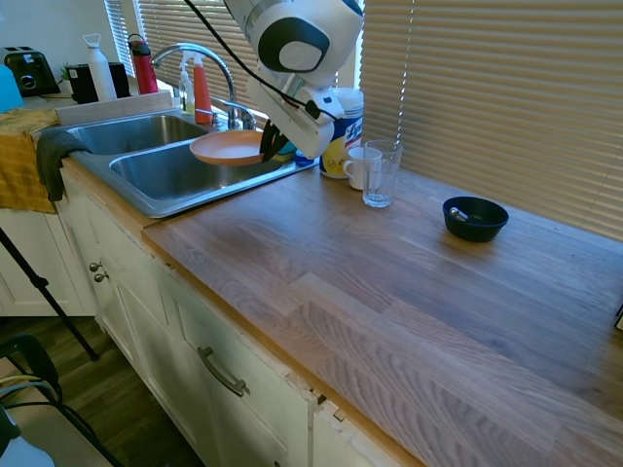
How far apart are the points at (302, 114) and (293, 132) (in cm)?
4.9
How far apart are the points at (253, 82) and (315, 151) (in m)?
0.18
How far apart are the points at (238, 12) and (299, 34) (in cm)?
11.4
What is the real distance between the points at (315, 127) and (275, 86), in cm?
11.4
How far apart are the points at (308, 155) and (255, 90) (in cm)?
16.2
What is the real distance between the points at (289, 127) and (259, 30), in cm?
20.3
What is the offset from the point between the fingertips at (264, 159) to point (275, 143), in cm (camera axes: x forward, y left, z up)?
-5.1, -2.9, 2.1
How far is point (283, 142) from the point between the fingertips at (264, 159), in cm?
6.8
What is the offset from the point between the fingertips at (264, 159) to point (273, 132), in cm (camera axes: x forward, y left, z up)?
-5.7, -2.4, 4.0
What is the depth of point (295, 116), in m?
0.69
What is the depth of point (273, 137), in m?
0.75
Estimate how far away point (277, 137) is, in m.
0.75
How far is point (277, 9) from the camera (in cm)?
51.8
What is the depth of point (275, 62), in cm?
54.9
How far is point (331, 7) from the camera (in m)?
0.54
